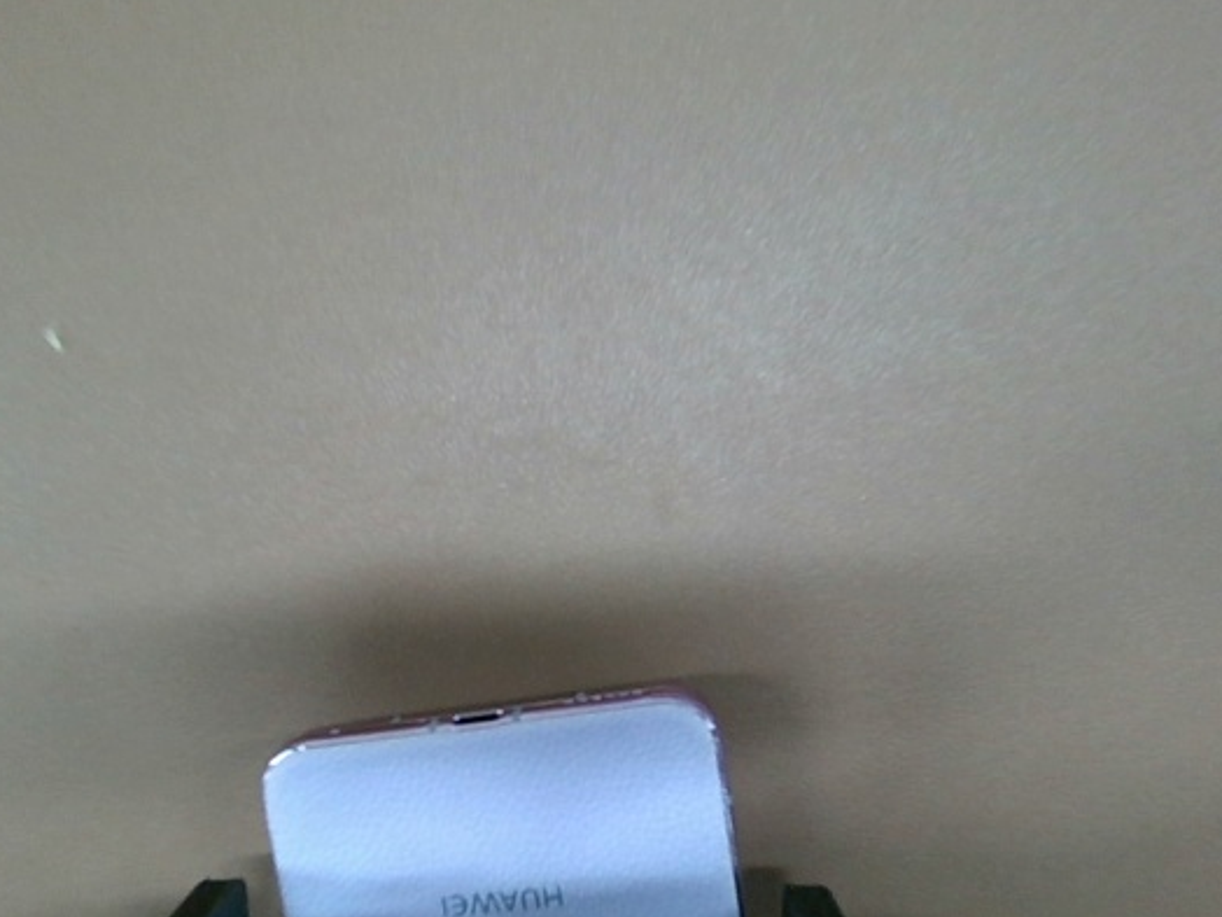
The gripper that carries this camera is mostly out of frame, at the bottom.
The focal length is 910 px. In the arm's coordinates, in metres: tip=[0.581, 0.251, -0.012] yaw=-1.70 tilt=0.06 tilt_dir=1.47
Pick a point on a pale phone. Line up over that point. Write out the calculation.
Pale phone: at (514, 904)
Spot straight below the gripper: (517, 905)
Gap right in the picture ≈ 0.002 m
Gap up in the picture ≈ 0.012 m
Picture right, in the arm's axes = (cos(yaw), sin(yaw)) = (cos(-1.70), sin(-1.70)) = (-0.129, -0.992)
Picture up, in the arm's axes = (-sin(yaw), cos(yaw)) = (0.992, -0.129)
Move = gap right × picture right + gap up × picture up = 0.002 × (-0.129, -0.992) + 0.012 × (0.992, -0.129) = (0.012, -0.004) m
Target = tip + move = (0.581, 0.251) + (0.012, -0.004) = (0.593, 0.247) m
Distance to move = √(0.012² + (-0.004)²) = 0.013 m
Lined up to begin with (within 0.02 m)? 0.013 < 0.02, so yes
